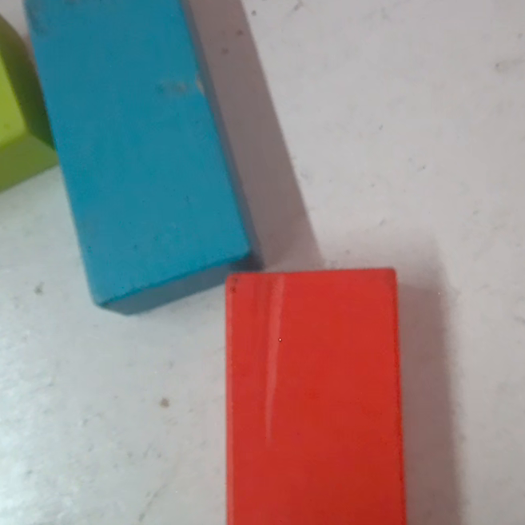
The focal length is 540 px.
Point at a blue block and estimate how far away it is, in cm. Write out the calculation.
Position in the image: (137, 129)
Edge pixels: (58, 157), (215, 111)
Size in pixels = √((215 − 58)² + (157 − 111)²) = 164 px
Physical size ≈ 2.9 cm
Depth = focal length × physical size / size in pixels = 540 × 2.9 / 164 = 9.5 cm
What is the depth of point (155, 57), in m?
0.099
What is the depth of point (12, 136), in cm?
10.0
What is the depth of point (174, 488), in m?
0.102
